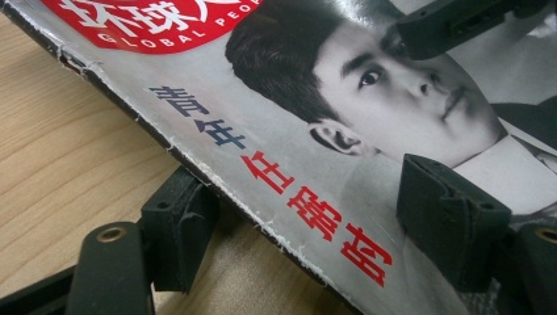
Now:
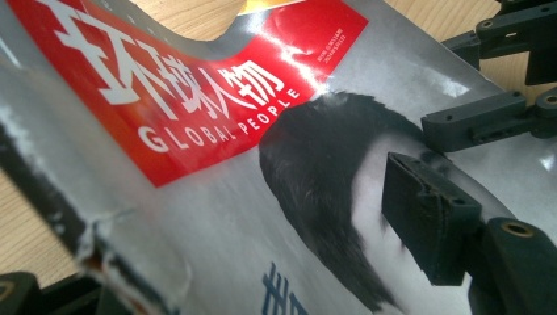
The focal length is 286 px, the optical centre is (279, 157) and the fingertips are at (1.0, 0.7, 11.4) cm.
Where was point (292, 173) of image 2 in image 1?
[262, 42]
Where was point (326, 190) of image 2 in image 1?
[293, 52]
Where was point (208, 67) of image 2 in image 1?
out of view
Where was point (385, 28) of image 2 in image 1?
out of view
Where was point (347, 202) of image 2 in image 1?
[312, 59]
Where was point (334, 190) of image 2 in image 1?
[301, 51]
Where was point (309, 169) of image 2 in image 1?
[280, 39]
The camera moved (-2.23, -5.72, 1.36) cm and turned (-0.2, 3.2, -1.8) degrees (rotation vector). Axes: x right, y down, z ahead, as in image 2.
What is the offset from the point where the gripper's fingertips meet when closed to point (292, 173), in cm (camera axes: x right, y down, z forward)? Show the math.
In image 1: (262, 42)
Lens distortion: small
With the camera's turn undone = (262, 42) rotated by (0.2, -3.2, 1.8) degrees = (250, 40)
Disparity in y = 40 - 173 = -133 px
Pixels from centre = 40 - 157 = -117 px
Depth = (focal length * move down - pixels from centre * move ahead) / disparity = (286 * (-5.72) - (-117) * 1.36) / (-133) = (-1635.92 - (-159.12)) / (-133) = -1476.8 / (-133) = 11.1 cm
Right of the camera = (x - centre x) * depth / focal length = (292 - 279) * 11.1 / 286 = 0.5 cm
Down from the camera = (y - centre y) * depth / focal length = (173 - 157) * 11.1 / 286 = 0.6 cm
Offset = (right, down, depth) - fingertips = (0.5, 0.6, 11.1) - (1.0, 0.7, 11.4) = (-0.5, -0.1, -0.3) cm
If I closed now, would that point be between the fingertips? yes
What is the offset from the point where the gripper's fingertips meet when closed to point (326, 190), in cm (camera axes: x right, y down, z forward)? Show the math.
In image 1: (293, 52)
Lens distortion: small
With the camera's turn undone = (293, 52) rotated by (0.2, -3.2, 1.8) degrees = (280, 51)
Disparity in y = 51 - 190 = -139 px
Pixels from centre = 51 - 157 = -106 px
Depth = (focal length * move down - pixels from centre * move ahead) / disparity = (286 * (-5.72) - (-106) * 1.36) / (-139) = (-1635.92 - (-144.16)) / (-139) = -1491.76 / (-139) = 10.7 cm
Right of the camera = (x - centre x) * depth / focal length = (326 - 279) * 10.7 / 286 = 1.8 cm
Down from the camera = (y - centre y) * depth / focal length = (190 - 157) * 10.7 / 286 = 1.2 cm
Offset = (right, down, depth) - fingertips = (1.8, 1.2, 10.7) - (1.0, 0.7, 11.4) = (0.8, 0.5, -0.7) cm
If I closed now, would that point be between the fingertips? yes
